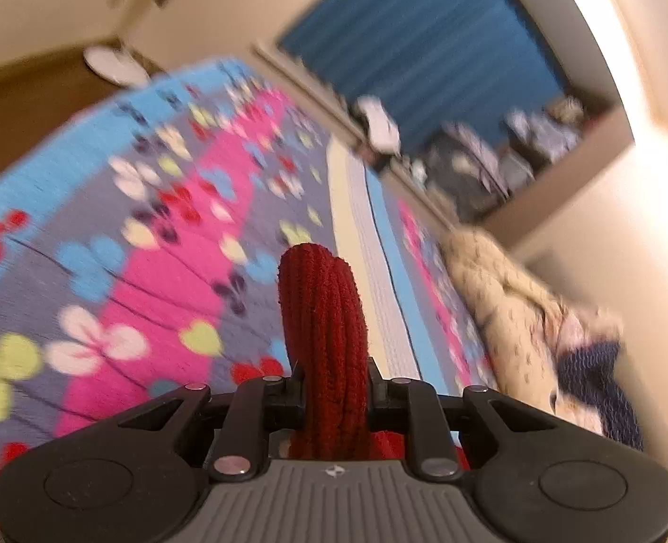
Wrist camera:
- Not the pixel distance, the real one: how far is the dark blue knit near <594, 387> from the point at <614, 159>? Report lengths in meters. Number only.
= 1.892
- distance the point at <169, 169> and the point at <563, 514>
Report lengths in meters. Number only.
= 0.502
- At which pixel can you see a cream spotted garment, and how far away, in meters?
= <500, 302>, 1.177 m
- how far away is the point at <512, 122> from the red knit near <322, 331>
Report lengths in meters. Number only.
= 2.995
